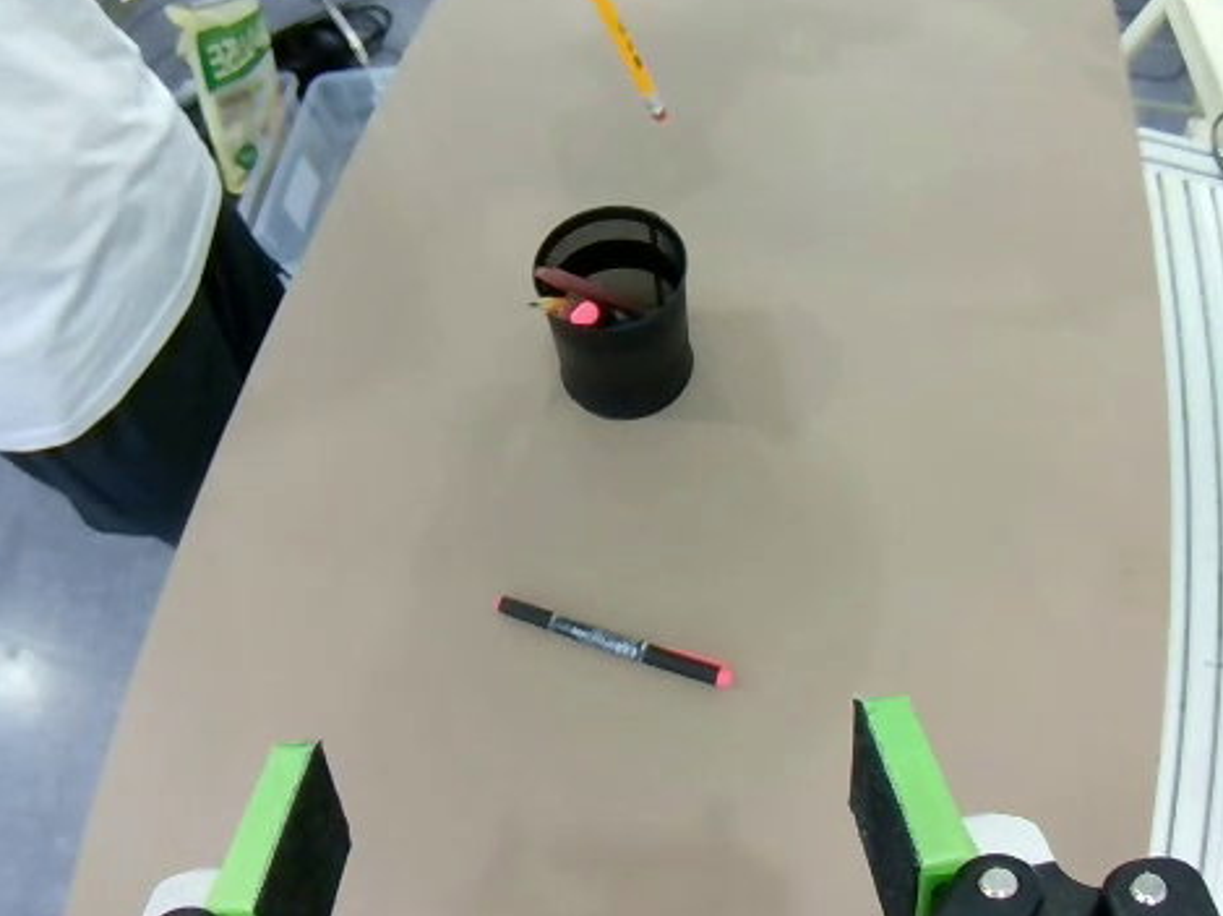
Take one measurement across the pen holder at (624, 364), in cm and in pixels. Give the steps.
Physical size ≈ 12.4 cm
Edges: (595, 209), (649, 413)
Size in pixels = √((649 - 595)² + (413 - 209)²) = 211 px
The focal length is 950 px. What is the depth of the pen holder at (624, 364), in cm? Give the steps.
Depth = focal length · physical size / size in pixels = 950 · 12.4 / 211 = 55.8 cm
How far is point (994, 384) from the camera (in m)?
0.548
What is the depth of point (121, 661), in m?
1.588
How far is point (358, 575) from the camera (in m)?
0.552
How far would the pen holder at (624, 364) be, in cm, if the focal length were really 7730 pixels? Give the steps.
Depth = focal length · physical size / size in pixels = 7730 · 12.4 / 211 = 454.3 cm
